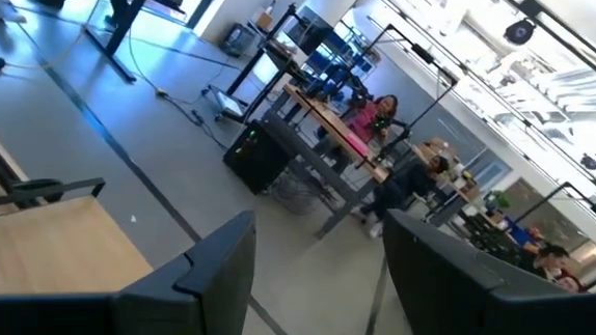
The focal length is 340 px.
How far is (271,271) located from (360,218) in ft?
7.047

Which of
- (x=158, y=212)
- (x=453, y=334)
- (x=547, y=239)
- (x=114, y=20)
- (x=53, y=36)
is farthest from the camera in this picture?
(x=547, y=239)

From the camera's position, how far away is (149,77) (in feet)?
10.758

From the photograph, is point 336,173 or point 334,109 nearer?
point 336,173

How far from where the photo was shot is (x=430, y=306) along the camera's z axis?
78mm

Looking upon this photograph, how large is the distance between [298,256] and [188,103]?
1.912 metres

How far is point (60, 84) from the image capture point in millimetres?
2319

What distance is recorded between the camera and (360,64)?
4.095 metres

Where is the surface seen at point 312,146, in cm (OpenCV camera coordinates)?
(13.0, -19.3, 316.6)

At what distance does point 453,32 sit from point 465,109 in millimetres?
978

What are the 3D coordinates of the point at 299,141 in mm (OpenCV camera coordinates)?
(13, -234, 3062)

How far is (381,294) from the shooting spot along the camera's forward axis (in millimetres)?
3239

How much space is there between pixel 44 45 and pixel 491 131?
476.8 cm

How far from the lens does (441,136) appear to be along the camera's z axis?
4.307m

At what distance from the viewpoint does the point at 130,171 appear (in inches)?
85.26

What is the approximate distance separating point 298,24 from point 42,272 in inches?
137.39

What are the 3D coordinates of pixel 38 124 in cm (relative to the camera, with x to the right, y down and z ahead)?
(-151.0, -24.8, 192.9)

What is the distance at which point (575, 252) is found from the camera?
146.64 inches

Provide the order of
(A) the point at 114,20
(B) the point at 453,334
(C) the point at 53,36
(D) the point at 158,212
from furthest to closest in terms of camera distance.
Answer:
(A) the point at 114,20, (C) the point at 53,36, (D) the point at 158,212, (B) the point at 453,334

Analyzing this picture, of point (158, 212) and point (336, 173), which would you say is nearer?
point (158, 212)

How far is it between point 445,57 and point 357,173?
226.7cm

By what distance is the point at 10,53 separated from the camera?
2.203 m

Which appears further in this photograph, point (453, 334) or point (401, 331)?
point (401, 331)
